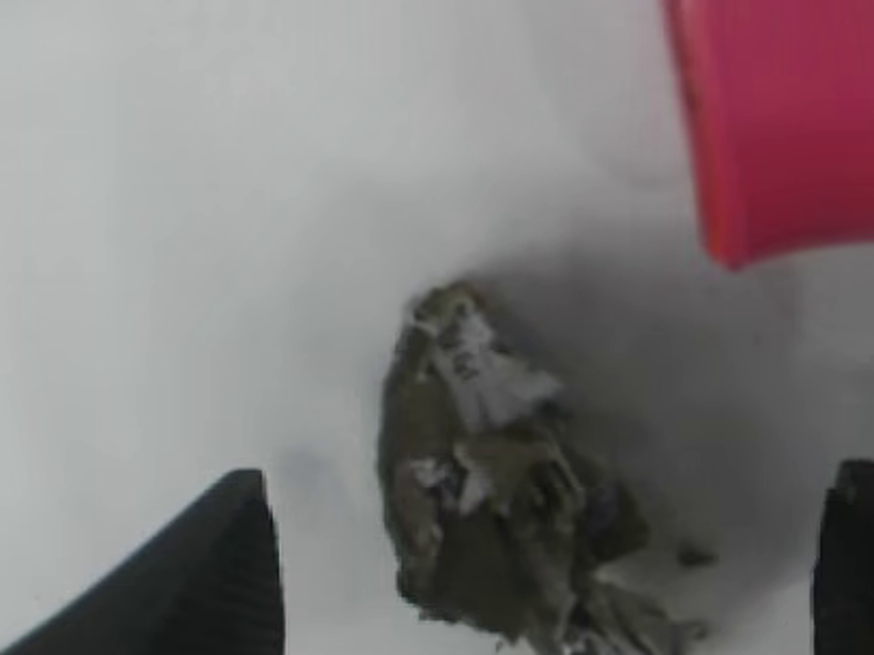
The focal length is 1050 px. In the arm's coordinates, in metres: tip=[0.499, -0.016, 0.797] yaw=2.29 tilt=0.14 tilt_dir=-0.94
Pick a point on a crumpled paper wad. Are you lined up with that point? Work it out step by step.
Crumpled paper wad: pixel (503, 499)
Spot straight below the gripper: (541, 495)
Gap right in the picture ≈ -0.003 m
Gap up in the picture ≈ 0.007 m
Picture right, in the arm's axes = (cos(yaw), sin(yaw)) = (cos(2.29), sin(2.29)) = (-0.659, 0.752)
Picture up, in the arm's axes = (-sin(yaw), cos(yaw)) = (-0.752, -0.659)
Move = gap right × picture right + gap up × picture up = -0.003 × (-0.659, 0.752) + 0.007 × (-0.752, -0.659) = (-0.003, -0.007) m
New position = tip + move = (0.499, -0.016) + (-0.003, -0.007) = (0.496, -0.023) m
Length of the move = √((-0.003)² + (-0.007)²) = 0.008 m
Lined up (within 0.02 m)? 0.008 < 0.02, so yes
